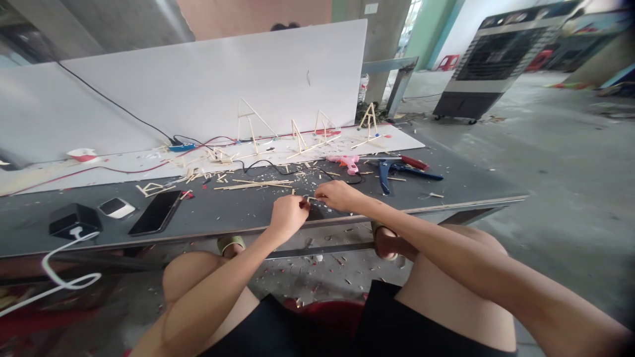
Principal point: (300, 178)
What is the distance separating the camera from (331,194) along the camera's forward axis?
12.65 inches

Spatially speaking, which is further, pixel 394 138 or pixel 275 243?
pixel 394 138

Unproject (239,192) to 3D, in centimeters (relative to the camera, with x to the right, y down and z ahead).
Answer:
(-17.9, 5.3, 46.6)

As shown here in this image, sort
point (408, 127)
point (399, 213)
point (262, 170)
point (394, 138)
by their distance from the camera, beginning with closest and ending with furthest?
point (399, 213)
point (262, 170)
point (394, 138)
point (408, 127)

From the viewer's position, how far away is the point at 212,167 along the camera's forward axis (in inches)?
23.02

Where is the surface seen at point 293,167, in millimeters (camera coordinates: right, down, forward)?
(-21, -52, 538)

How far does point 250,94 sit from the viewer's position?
675 mm

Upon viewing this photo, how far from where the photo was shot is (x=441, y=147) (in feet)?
1.884

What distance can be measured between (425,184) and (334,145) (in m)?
0.340

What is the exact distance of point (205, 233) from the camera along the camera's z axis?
38.1 centimetres

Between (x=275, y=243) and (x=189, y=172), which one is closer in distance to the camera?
(x=275, y=243)

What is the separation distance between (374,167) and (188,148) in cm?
80.1

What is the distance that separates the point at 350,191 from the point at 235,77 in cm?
75.7

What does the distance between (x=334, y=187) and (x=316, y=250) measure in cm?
57.9

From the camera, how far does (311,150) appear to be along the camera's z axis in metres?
0.603

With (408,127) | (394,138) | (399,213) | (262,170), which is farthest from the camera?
(408,127)

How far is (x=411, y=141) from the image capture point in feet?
1.902

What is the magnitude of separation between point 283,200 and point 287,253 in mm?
584

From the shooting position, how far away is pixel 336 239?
100.9 cm

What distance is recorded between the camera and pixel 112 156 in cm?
79.6

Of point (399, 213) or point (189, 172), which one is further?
point (189, 172)

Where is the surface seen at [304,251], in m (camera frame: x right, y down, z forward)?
(0.019, 0.449, 0.731)

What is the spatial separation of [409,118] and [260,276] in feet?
11.361
